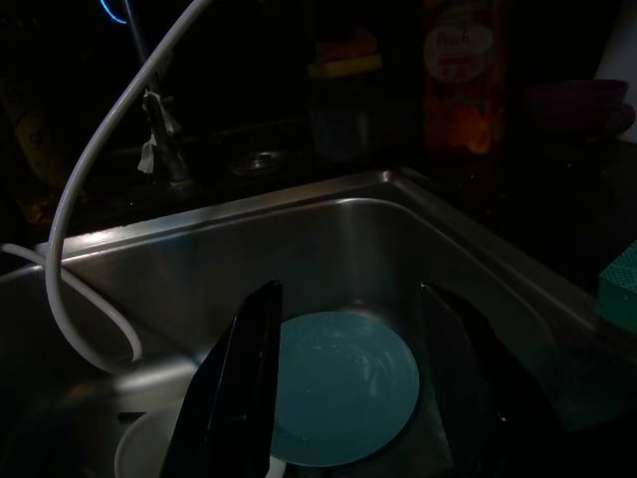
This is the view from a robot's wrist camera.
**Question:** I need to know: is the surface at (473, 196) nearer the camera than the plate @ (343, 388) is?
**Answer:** yep

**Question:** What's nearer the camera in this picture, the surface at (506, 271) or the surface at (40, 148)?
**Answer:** surface at (506, 271)

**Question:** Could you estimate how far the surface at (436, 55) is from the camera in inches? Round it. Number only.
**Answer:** 17

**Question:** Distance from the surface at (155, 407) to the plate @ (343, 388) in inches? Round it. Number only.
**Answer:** 9

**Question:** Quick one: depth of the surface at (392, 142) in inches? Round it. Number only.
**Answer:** 21

